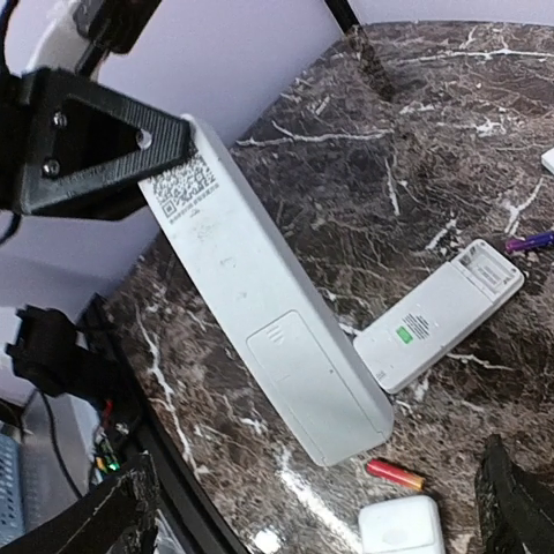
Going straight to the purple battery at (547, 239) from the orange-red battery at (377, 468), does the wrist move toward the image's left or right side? Right
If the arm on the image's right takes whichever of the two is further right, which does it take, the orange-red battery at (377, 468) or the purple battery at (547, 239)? The purple battery
